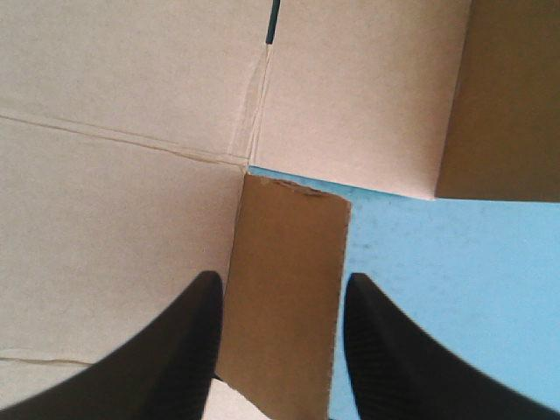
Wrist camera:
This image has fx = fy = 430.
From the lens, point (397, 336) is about 8.6 centimeters away.
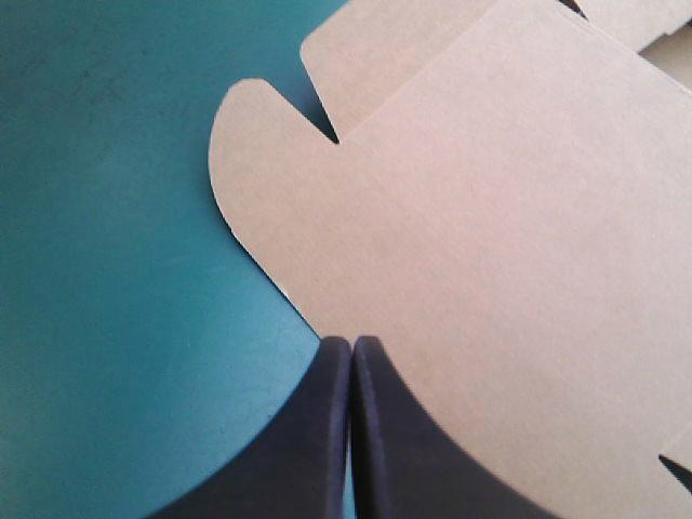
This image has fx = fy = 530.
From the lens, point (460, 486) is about 6.6 centimeters away.
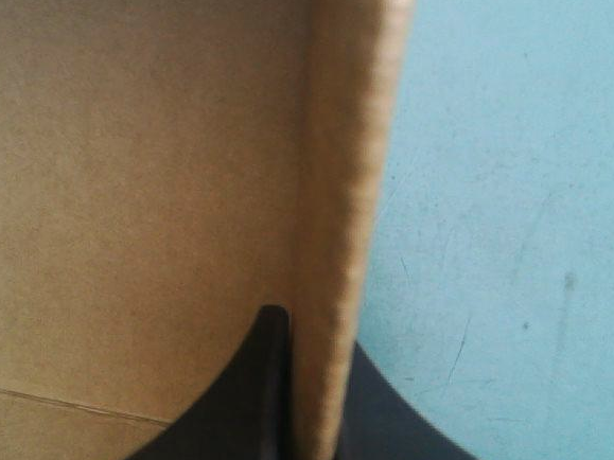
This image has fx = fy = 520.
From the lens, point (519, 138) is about 33.0 centimeters away.
